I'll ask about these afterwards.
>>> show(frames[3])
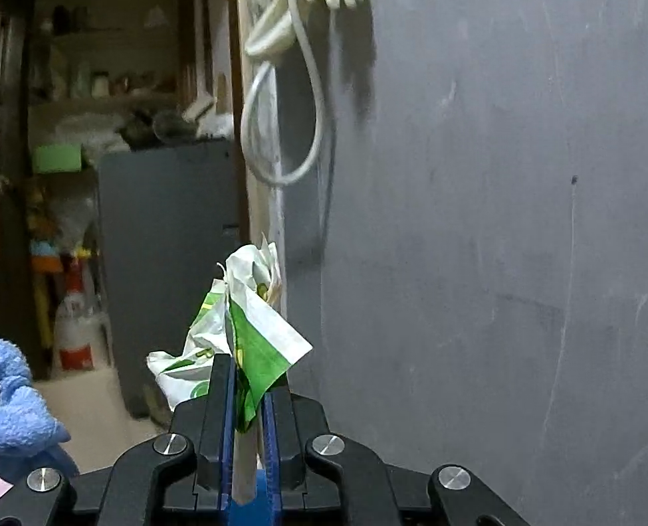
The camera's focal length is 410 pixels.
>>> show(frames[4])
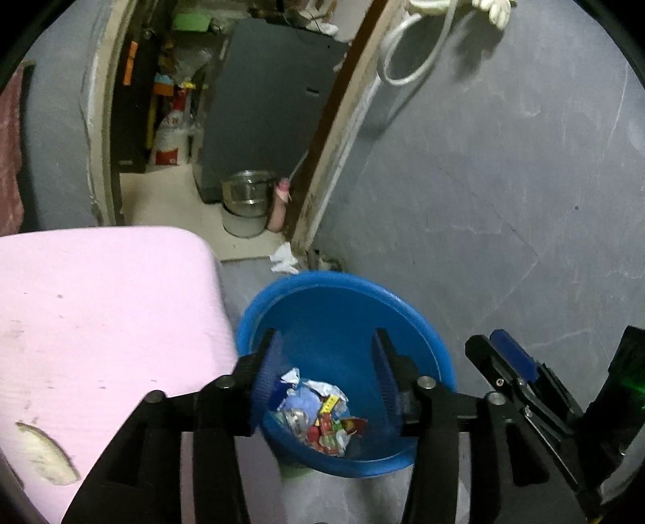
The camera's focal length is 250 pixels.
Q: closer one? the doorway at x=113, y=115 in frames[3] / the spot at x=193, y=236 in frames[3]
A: spot at x=193, y=236 in frames[3]
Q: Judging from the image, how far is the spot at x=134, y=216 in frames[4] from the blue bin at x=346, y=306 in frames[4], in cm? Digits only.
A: 100.7
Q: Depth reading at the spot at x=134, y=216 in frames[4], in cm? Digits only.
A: 81.8
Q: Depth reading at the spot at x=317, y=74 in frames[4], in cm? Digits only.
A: 77.7
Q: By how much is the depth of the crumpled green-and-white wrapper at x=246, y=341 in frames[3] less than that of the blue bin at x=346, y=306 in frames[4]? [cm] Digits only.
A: 24.6
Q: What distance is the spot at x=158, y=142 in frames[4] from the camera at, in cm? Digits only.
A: 104.1
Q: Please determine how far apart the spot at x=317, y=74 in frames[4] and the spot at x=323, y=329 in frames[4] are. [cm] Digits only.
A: 98.4
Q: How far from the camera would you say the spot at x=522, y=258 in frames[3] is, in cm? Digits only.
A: 45.3
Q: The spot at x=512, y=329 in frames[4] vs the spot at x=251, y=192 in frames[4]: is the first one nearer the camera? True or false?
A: True.
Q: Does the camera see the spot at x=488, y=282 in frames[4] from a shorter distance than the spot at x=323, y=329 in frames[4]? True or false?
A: False.
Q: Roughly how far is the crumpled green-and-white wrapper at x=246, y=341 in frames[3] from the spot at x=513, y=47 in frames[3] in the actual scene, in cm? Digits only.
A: 48.0
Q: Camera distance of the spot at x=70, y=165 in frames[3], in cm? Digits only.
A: 155.4
